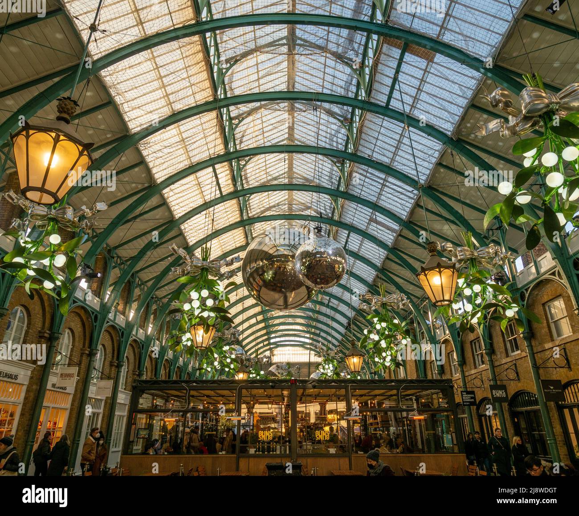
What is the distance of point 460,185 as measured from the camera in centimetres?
1415

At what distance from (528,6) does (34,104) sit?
1171 centimetres

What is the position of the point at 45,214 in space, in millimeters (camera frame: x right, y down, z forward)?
(-3007, -533, 4602)

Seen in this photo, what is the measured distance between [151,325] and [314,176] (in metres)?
14.0

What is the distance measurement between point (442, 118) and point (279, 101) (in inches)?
244

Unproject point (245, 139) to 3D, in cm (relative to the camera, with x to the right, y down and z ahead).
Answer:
(-201, -544, 1712)

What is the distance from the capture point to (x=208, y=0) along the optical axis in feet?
34.4

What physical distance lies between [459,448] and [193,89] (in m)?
14.9

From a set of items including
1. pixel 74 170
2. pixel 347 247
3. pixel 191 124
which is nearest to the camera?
pixel 74 170

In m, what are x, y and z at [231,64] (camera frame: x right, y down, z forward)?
(-1.95, -6.51, 12.54)

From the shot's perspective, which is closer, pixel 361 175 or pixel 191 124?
pixel 191 124

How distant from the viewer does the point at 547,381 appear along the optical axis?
413 inches

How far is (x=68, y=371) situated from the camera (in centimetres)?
1232

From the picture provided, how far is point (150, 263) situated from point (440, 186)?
14.7 meters

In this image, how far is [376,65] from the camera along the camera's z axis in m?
12.5

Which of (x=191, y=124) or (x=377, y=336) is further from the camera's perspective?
(x=191, y=124)

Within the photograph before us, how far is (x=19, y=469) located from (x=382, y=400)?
14.0 m

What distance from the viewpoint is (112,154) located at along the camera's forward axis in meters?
11.9

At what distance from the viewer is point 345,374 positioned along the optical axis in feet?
114

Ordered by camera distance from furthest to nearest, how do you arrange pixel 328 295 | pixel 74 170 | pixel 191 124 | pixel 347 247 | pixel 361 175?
pixel 328 295 > pixel 347 247 > pixel 361 175 > pixel 191 124 > pixel 74 170

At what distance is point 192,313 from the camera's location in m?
7.32

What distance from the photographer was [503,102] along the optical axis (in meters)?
3.29

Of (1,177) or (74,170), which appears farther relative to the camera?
(1,177)
